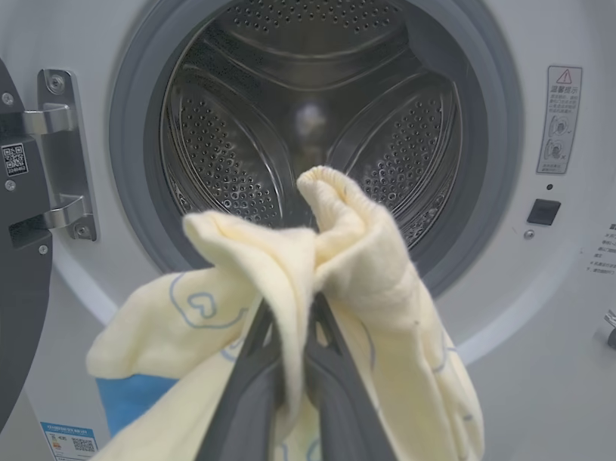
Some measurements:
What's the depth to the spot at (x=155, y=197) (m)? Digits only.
0.327
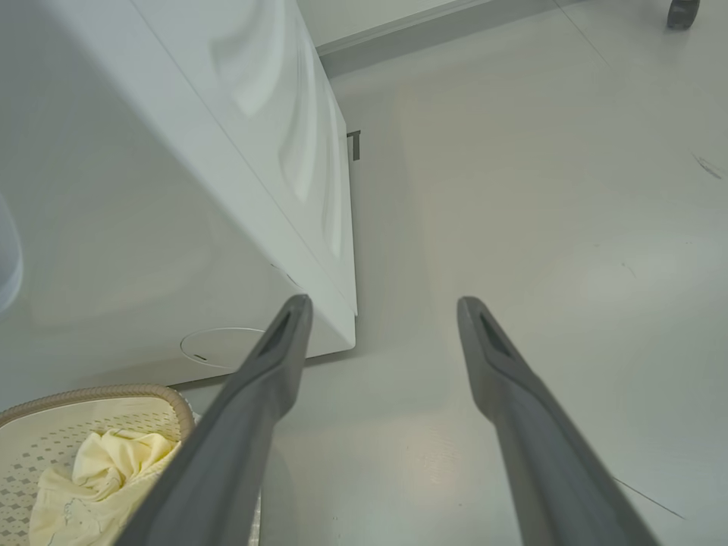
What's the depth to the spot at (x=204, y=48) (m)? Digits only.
0.233
